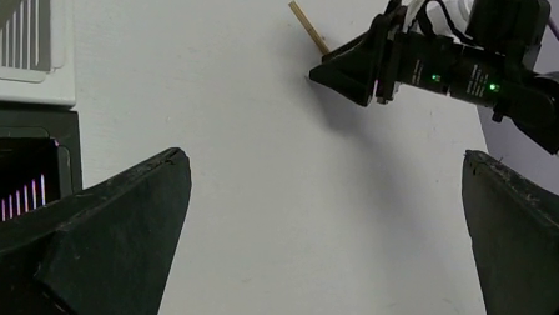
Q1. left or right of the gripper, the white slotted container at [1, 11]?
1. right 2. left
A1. 2

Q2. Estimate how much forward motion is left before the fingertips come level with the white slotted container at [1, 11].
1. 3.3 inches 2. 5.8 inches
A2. 2

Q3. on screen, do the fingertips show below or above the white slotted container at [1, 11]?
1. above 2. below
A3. 2

